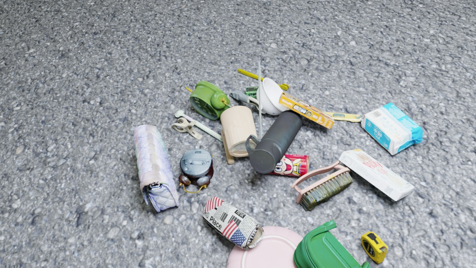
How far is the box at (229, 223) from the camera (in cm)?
72.8
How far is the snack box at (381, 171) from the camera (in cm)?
79.2
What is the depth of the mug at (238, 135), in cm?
87.6
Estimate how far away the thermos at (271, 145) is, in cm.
83.0
